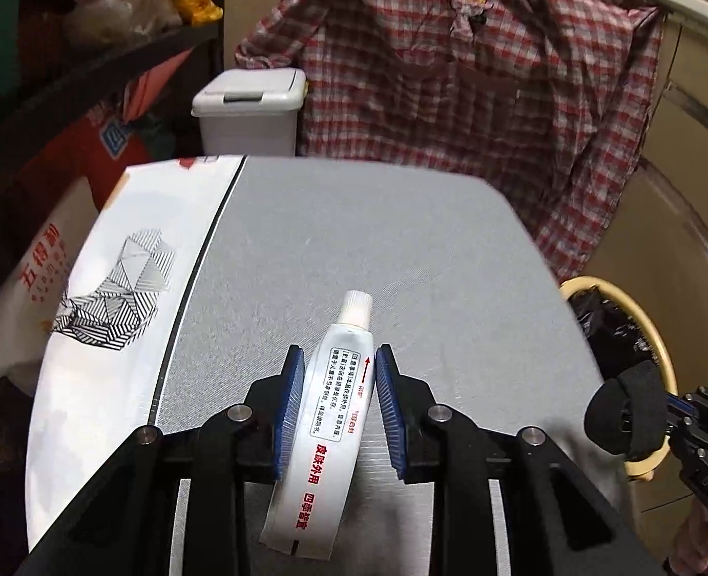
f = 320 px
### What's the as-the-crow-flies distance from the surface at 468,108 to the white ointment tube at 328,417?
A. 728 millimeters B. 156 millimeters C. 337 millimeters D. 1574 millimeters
A.

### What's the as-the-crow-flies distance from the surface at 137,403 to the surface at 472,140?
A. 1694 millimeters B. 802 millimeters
B.

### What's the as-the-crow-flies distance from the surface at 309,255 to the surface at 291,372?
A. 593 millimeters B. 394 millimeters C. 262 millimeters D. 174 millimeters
D.

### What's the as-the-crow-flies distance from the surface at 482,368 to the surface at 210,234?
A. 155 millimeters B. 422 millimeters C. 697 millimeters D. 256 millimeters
D.

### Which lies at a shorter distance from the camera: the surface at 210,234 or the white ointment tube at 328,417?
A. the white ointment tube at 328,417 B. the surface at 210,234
A.

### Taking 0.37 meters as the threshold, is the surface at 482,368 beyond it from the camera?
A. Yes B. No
B.

